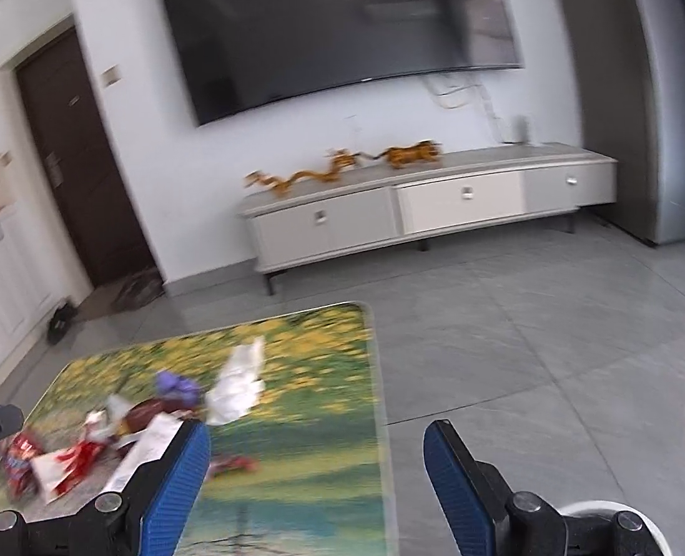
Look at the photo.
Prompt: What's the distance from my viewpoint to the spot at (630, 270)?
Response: 129.1 centimeters

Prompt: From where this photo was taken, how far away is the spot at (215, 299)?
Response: 181.5 centimeters

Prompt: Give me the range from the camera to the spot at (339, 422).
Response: 36.5 centimeters

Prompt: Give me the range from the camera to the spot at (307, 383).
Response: 43.1 centimeters

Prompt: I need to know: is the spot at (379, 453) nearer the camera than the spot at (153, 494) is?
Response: no

